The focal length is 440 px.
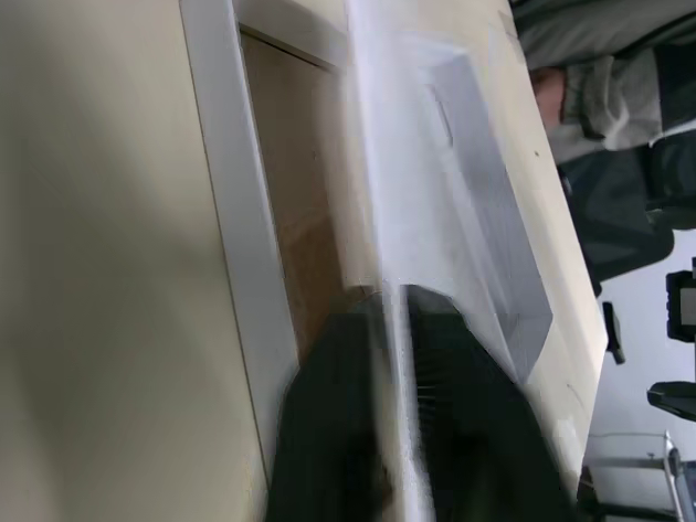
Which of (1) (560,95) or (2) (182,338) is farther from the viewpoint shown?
(1) (560,95)

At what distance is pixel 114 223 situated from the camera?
10.9 cm

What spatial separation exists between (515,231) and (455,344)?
238mm

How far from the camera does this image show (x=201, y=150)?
0.442ft

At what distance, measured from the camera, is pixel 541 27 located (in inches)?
32.71

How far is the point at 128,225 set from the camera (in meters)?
0.111

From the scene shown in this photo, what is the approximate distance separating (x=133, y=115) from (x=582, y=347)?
469 millimetres

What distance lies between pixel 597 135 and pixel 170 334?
95.4 centimetres

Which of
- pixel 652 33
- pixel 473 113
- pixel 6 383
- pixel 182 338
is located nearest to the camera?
pixel 6 383

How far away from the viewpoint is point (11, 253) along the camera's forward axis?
0.090 m

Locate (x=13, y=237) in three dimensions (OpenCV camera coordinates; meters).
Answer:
(-0.071, -0.005, 0.091)

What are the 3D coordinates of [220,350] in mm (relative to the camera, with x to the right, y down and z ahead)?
(-36, 25, 123)

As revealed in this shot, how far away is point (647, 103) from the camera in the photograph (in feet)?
2.724

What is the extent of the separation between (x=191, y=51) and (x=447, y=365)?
0.417 ft

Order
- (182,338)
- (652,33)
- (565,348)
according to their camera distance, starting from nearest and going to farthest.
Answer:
(182,338) < (565,348) < (652,33)

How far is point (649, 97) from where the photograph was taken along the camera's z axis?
82.8cm

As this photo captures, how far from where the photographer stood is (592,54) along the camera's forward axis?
33.20 inches

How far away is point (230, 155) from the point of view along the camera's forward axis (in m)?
0.130

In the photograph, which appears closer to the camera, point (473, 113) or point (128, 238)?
point (128, 238)

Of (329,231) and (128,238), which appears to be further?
(329,231)

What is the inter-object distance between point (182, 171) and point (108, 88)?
2.8 cm

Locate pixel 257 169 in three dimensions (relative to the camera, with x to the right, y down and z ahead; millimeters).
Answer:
(-26, -27, 126)

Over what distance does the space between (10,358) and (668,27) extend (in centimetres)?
108.5
